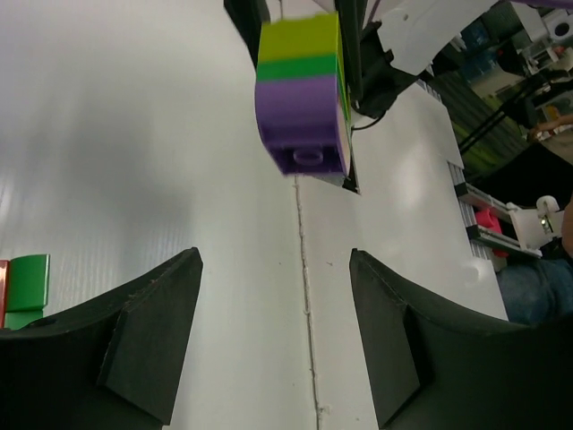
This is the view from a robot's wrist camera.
How much distance separates the camera from the green brick at pixel (27, 282) in centimeters? Tell me briefly. Answer: Depth: 21.2 cm.
How much distance separates the camera from the spot at pixel (141, 288) in centimeters? Tell me briefly. Answer: Depth: 10.0 cm.
How much distance separates the camera from the spot at pixel (38, 173) in centimeters? Tell me briefly. Answer: Depth: 26.9 cm.
How much distance separates the camera from the spot at pixel (462, 60) in centimeters? Tell me briefly. Answer: Depth: 159.9 cm.
How much distance separates the camera from the spot at pixel (201, 167) in centimeters? Tell me briefly. Answer: Depth: 37.3 cm.
How much distance separates the camera from the spot at pixel (383, 327) in centimeters? Tell me briefly. Answer: Depth: 10.1 cm.
How far is the spot at pixel (496, 97) from where the picture was taken in centimeters? Tell me briefly. Answer: The spot at pixel (496, 97) sits about 427.1 cm away.
What is the depth value of the spot at pixel (133, 62) in centimeters? Tell me briefly. Answer: The spot at pixel (133, 62) sits about 36.1 cm away.
